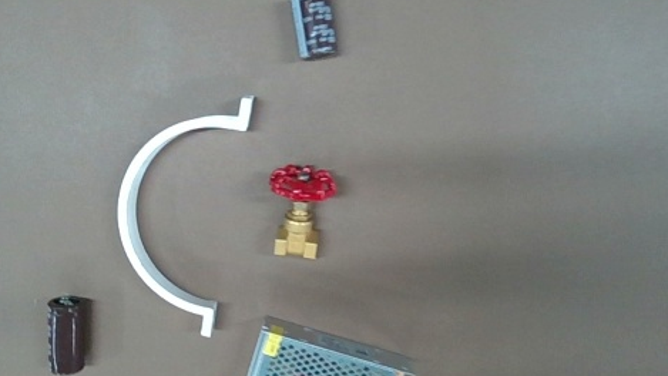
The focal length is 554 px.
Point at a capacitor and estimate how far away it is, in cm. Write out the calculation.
Position in the image: (68, 335)
Endpoints: (69, 296), (69, 373)
Size in pixels = 373 - 296 = 77 px
Real size: about 6.7 cm
Distance from the camera = focal length * real size / size in pixels = 554 * 6.7 / 77 = 48.2 cm
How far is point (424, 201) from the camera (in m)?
0.458
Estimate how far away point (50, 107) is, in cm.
45.0
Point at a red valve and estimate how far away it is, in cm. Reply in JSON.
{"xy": [300, 205], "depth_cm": 43.5}
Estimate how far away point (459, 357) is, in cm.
48.4
